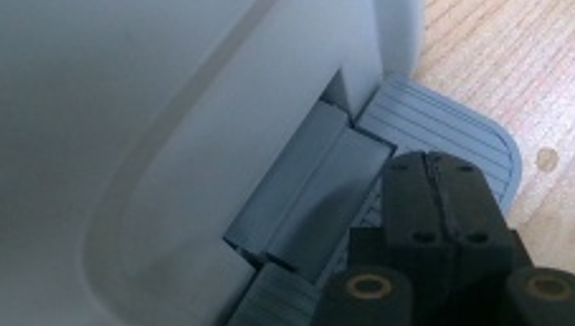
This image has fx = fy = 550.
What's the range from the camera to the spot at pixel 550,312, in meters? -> Somewhere near 0.061 meters.
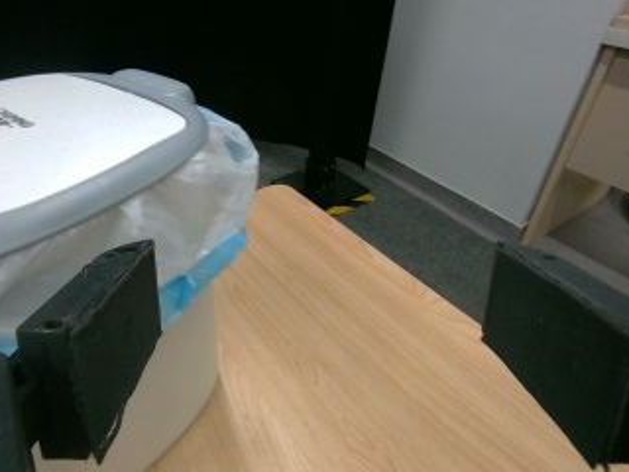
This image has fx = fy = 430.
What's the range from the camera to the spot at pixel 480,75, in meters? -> Somewhere near 1.441 meters.
